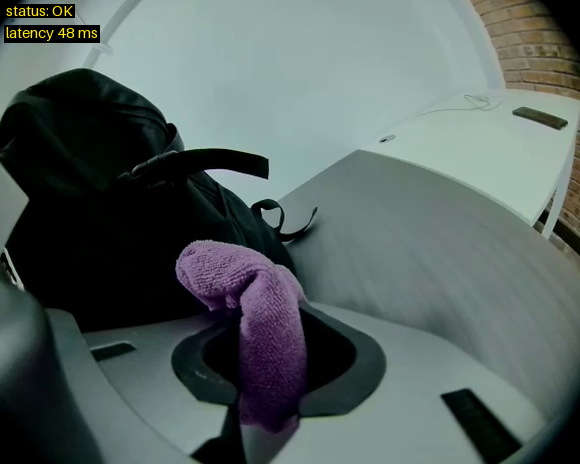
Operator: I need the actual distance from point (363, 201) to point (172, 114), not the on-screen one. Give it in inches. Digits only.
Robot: 30.3
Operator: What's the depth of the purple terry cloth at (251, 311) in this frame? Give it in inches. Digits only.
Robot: 2.7
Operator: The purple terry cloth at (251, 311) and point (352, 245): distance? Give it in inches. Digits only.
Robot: 8.7
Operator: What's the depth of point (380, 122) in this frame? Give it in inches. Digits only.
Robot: 18.6
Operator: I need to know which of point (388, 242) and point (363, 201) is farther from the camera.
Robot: point (363, 201)
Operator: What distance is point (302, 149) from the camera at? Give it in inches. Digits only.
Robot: 21.5
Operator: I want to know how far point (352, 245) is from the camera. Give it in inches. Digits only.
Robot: 9.9
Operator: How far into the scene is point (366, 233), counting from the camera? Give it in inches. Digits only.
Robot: 9.7
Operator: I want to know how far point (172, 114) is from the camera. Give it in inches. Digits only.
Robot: 17.0
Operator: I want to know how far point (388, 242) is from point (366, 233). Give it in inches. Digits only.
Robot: 1.8
